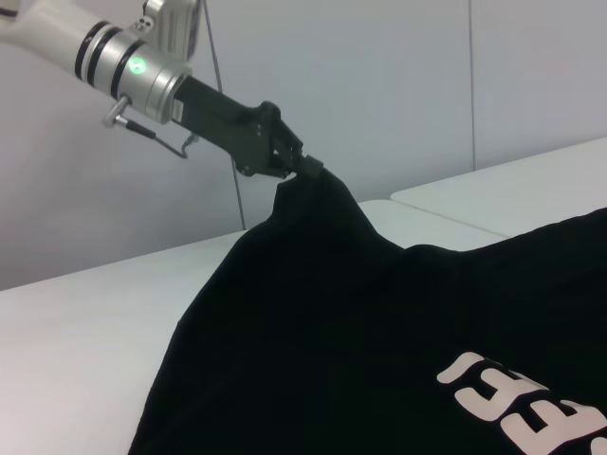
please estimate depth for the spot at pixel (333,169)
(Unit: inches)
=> Roughly 33.5 in from the viewpoint.
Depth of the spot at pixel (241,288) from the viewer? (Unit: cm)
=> Somewhere near 51.2 cm.
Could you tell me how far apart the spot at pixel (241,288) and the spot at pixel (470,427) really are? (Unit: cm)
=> Approximately 24.7 cm.
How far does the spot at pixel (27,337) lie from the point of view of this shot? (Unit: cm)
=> Estimated at 52.2 cm.
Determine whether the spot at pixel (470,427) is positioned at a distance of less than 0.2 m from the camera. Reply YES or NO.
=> NO
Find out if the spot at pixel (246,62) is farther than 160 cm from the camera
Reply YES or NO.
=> NO
